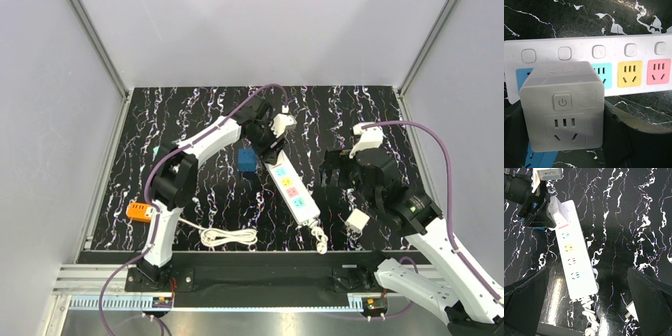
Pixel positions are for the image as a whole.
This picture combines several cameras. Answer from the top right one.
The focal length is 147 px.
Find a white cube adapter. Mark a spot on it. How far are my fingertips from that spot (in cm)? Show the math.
Where the fingertips would meet: pixel (565, 99), depth ≈ 14.9 cm
White cube adapter: pixel (563, 105), depth ≈ 10.2 cm
Forward = object depth − fingertip depth = 10.2 − 14.9 = -4.7 cm
Right of the fingertips ≈ -0.1 cm
Down from the fingertips ≈ -0.2 cm
Straight-line distance = √(forward² + right² + down²) = √((-4.7)² + (-0.1)² + (-0.2)²) = 4.7 cm
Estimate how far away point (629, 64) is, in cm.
18.7
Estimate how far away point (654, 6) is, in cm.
20.6
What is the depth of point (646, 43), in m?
0.184
